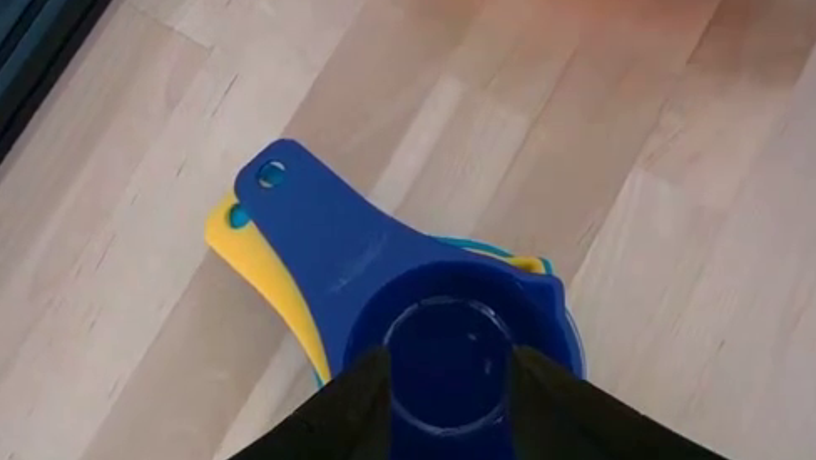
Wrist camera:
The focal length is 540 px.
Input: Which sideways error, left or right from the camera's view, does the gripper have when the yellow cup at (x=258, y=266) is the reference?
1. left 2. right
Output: 2
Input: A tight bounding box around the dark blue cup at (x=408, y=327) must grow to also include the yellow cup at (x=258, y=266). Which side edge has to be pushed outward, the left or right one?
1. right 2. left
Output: 2
